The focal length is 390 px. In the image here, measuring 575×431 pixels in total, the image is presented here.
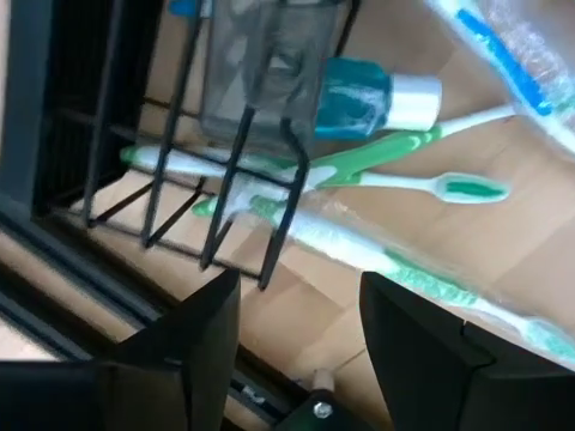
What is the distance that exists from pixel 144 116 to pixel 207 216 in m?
0.06

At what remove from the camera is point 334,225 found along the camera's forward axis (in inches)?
6.42

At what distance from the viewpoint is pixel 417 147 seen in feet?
0.59

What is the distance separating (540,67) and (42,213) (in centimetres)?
20.8

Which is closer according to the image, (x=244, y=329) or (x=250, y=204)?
(x=250, y=204)

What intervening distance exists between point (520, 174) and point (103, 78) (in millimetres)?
182

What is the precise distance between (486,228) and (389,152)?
0.213 feet

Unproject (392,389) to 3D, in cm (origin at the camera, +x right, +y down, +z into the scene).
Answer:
(2.3, 3.8, 8.5)

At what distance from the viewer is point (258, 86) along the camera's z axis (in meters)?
0.12

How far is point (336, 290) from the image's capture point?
0.707 ft

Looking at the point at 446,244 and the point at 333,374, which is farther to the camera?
the point at 333,374

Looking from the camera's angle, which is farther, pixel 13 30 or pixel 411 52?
pixel 411 52

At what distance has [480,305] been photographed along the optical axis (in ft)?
0.64

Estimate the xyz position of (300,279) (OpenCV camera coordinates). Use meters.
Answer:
(0.006, 0.036, 0.215)

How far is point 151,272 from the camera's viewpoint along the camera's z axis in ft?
0.73

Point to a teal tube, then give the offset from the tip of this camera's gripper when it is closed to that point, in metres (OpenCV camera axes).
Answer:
(362, 101), offset (0.027, -0.067, 0.052)

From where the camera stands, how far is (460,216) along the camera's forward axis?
19.6 centimetres

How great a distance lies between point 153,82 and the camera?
0.618 feet
